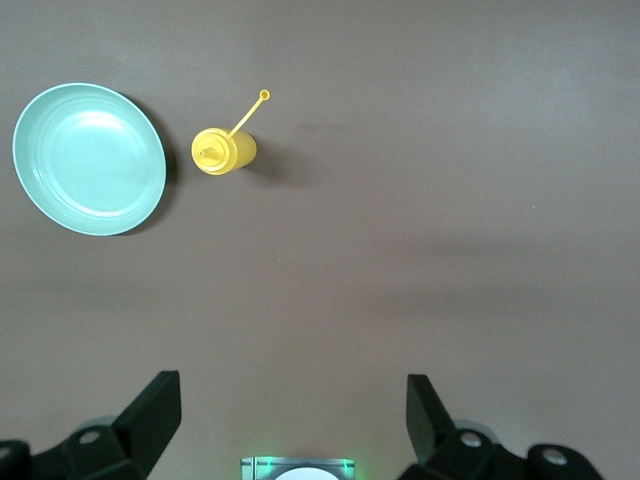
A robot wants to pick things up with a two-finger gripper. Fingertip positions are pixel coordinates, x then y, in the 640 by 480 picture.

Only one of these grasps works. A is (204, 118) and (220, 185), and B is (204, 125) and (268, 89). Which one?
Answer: A

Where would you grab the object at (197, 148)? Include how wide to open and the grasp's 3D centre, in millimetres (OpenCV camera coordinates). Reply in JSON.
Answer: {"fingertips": [[216, 121], [220, 180]], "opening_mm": 60, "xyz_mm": [-108, -94, 401]}

